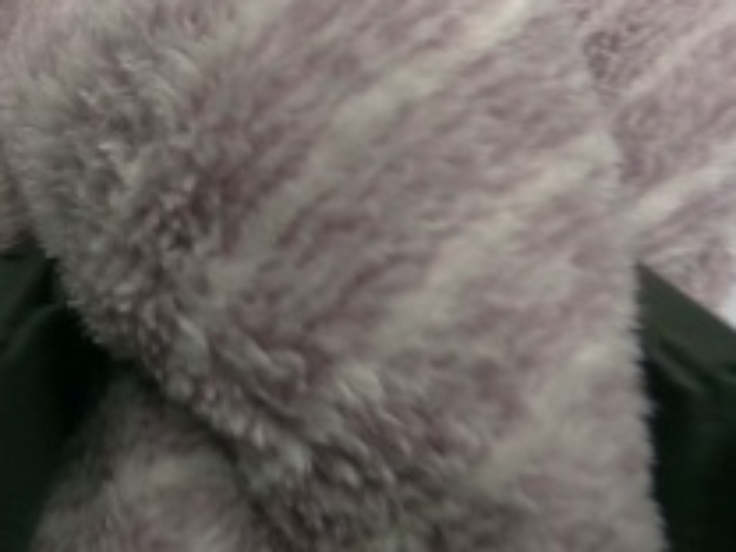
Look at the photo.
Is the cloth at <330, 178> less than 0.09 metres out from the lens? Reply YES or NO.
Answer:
YES
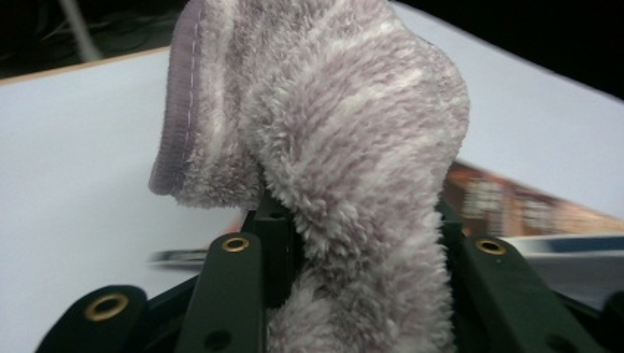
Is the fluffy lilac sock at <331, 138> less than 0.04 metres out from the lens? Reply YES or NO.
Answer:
NO
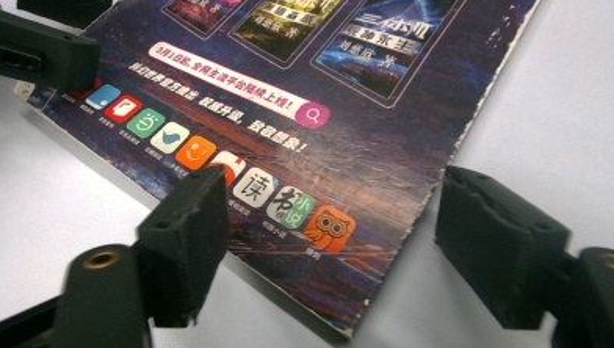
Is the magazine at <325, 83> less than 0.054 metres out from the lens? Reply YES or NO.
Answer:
NO
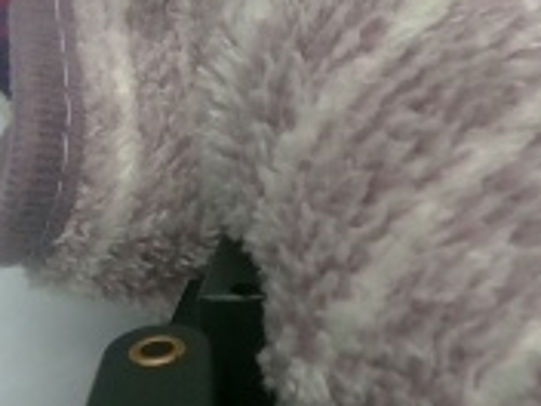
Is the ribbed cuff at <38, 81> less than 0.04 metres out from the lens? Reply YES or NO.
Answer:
NO
